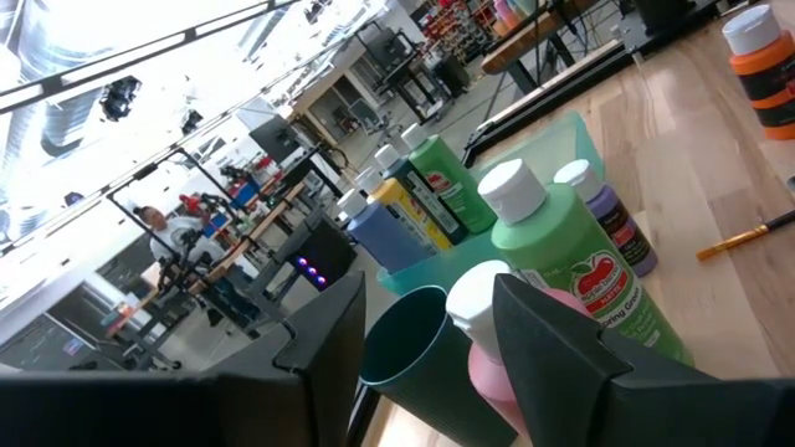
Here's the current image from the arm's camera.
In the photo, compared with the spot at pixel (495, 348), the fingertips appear higher.
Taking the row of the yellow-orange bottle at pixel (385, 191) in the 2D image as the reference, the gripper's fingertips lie below it.
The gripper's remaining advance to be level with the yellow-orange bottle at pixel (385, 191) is 36.8 centimeters.
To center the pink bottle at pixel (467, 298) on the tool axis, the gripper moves 1.2 centimeters right and 1.3 centimeters down.
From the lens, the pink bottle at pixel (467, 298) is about 13.4 centimeters away.
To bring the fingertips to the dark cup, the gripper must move 0.2 centimeters left, 10.1 centimeters down and 9.2 centimeters forward.
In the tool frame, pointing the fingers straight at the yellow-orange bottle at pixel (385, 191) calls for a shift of 2.9 centimeters left and 6.8 centimeters down.
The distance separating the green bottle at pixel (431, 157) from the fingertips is 40.3 centimeters.
